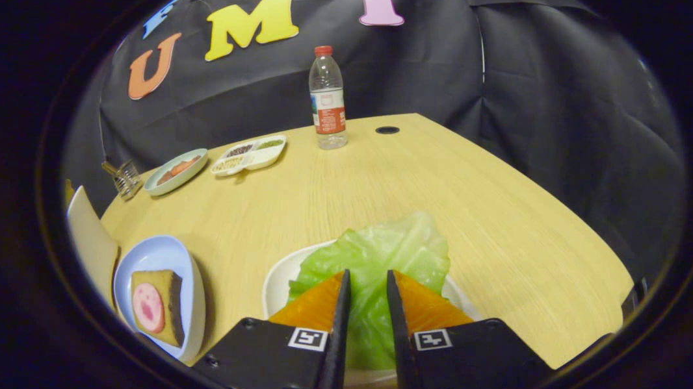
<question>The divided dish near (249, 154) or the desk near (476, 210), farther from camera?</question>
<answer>the divided dish</answer>
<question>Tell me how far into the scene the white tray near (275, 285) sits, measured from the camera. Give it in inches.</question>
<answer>6.2 inches</answer>
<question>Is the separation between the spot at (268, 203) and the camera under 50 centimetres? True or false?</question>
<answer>true</answer>
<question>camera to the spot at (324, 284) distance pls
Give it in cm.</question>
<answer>12.9 centimetres</answer>
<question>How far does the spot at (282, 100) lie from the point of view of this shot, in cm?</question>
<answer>63.1 centimetres</answer>
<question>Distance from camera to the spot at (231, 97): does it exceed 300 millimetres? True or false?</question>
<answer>true</answer>
